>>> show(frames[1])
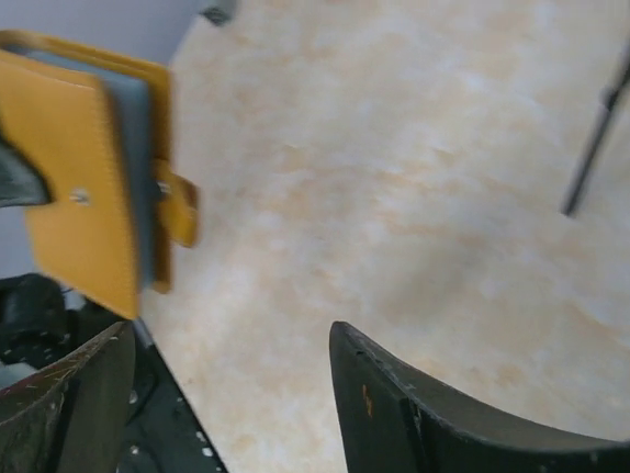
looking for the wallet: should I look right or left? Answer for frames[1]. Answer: left
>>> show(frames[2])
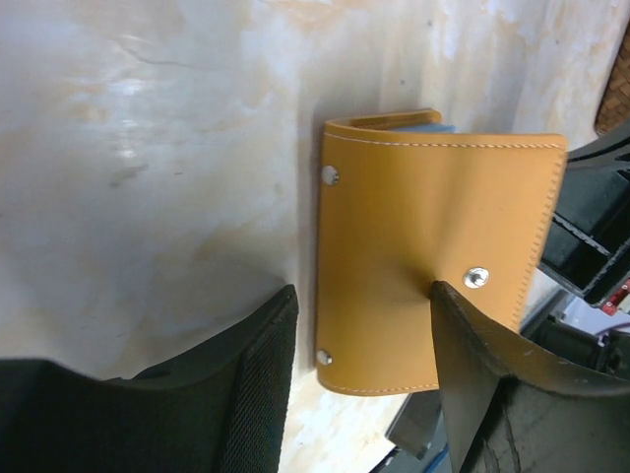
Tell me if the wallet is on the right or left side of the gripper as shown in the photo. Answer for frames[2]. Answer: right
